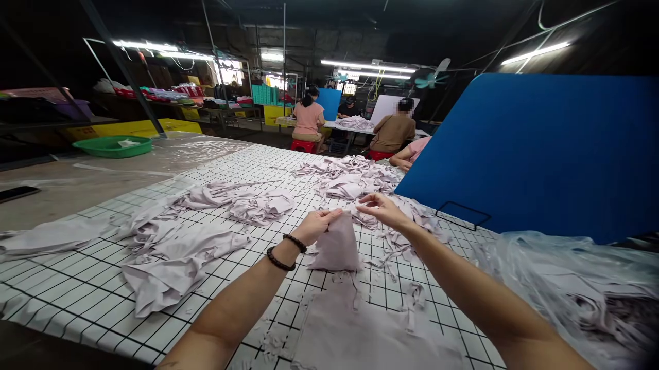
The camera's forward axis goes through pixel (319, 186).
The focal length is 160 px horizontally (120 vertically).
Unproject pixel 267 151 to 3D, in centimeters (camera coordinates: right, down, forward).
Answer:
(-37.0, -33.1, 115.9)

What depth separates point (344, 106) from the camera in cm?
346.8

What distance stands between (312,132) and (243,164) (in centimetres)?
155.7

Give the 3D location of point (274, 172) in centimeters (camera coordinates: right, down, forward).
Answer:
(-25.0, -10.4, 91.0)

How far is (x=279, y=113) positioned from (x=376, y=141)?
3.339 metres

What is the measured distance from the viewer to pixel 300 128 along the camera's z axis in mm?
2199

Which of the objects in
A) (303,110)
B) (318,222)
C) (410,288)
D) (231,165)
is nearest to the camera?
(318,222)

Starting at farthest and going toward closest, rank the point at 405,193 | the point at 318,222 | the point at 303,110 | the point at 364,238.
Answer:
the point at 303,110, the point at 405,193, the point at 364,238, the point at 318,222

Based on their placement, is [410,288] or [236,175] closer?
[410,288]

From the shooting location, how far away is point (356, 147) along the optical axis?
3535mm

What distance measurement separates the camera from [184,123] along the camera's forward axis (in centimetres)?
167.2

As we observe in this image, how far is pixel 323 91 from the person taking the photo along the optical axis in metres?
2.077

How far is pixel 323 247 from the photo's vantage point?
0.384 metres

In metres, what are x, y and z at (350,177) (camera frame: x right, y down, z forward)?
(0.165, -0.064, 0.861)

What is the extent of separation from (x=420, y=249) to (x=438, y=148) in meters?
0.518

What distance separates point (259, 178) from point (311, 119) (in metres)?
1.666

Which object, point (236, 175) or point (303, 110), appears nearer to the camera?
point (236, 175)

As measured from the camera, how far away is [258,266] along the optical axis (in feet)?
0.927

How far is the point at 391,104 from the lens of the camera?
2.032 metres

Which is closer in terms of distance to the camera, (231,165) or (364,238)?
(364,238)

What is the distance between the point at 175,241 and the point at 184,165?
63.2cm

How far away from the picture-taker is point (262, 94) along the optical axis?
4315 mm

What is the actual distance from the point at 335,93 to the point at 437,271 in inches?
108.18
